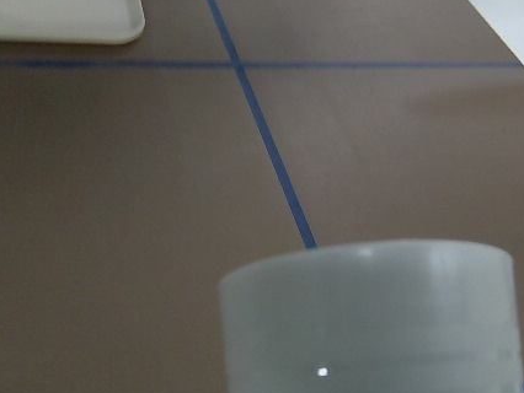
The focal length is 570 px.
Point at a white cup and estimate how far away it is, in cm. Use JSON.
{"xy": [373, 351], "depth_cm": 10.8}
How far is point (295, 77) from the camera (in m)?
0.607
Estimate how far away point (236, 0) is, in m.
0.675
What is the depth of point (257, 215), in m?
0.470
